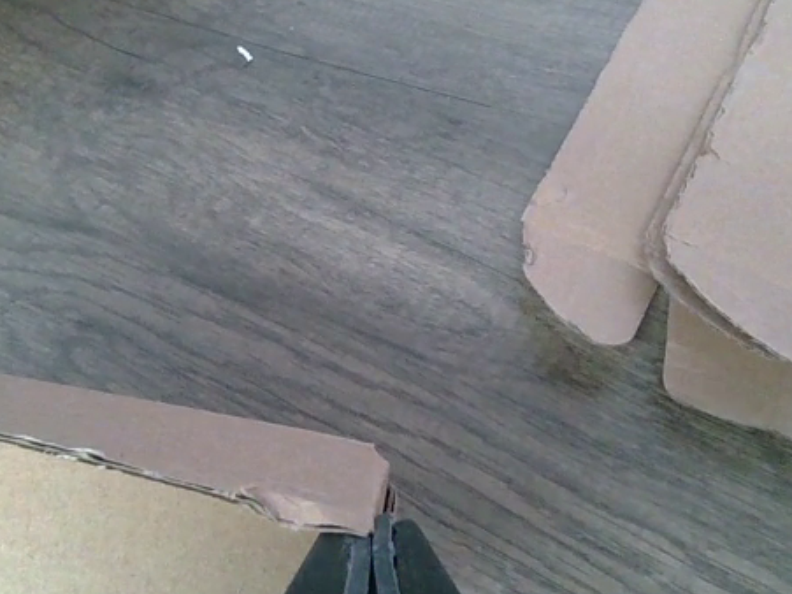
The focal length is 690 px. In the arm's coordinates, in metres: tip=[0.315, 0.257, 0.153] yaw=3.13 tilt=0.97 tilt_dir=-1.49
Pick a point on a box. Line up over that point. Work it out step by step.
Box: pixel (129, 517)
Spot straight below the gripper: (369, 562)
Gap right in the picture ≈ -0.039 m
Gap up in the picture ≈ 0.008 m
Picture right, in the arm's axes = (cos(yaw), sin(yaw)) = (cos(3.13), sin(3.13)) = (-1.000, 0.012)
Picture up, in the arm's axes = (-sin(yaw), cos(yaw)) = (-0.012, -1.000)
Move = gap right · picture right + gap up · picture up = -0.039 · (-1.000, 0.012) + 0.008 · (-0.012, -1.000) = (0.039, -0.008) m
New position = tip + move = (0.315, 0.257) + (0.039, -0.008) = (0.354, 0.249) m
Length of the move = √(0.039² + (-0.008)²) = 0.040 m
Lined up before moving (within 0.02 m)? 0.040 ≥ 0.02, so no
